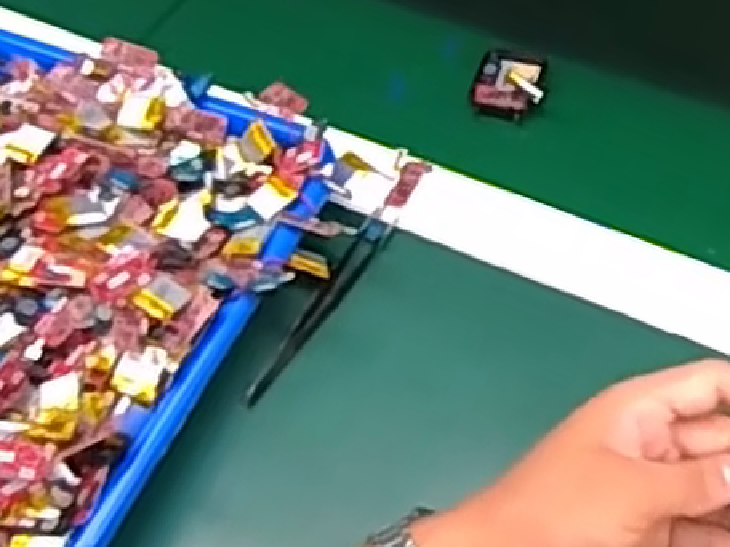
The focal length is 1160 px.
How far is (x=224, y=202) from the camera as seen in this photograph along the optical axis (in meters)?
0.584

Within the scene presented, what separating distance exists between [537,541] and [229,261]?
20.9 centimetres

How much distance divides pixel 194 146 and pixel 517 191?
166mm

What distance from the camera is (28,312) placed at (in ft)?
1.783

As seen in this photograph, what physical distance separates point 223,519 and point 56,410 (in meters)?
0.089

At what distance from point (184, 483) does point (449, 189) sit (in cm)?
19.1

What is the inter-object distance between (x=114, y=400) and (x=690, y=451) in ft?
0.817

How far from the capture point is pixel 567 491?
426 mm

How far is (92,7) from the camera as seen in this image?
2.409 feet

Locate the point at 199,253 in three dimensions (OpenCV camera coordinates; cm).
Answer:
(-7.5, -1.1, 56.3)

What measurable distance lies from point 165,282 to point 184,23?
0.788 feet

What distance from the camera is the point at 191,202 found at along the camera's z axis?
577mm

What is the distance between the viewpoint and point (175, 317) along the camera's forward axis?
0.537 metres

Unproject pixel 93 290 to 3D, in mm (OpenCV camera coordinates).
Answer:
(-113, 6, 524)

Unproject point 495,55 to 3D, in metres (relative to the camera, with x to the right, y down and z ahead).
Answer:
(0.072, -0.121, 0.627)

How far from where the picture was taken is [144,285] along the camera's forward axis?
1.750 ft

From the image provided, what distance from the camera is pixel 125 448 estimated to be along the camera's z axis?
0.526 m

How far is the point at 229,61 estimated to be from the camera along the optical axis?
0.709 meters
